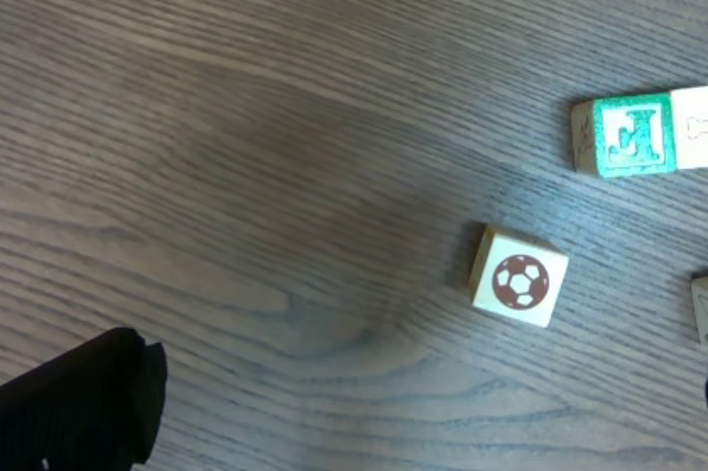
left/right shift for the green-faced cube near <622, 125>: 8 cm right
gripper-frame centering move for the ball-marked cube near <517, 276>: 4 cm right / 6 cm down
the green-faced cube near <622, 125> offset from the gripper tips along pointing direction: 12 cm
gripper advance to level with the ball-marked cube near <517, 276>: 10 cm
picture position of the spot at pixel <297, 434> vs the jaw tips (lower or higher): lower
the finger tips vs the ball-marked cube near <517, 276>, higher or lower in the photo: lower
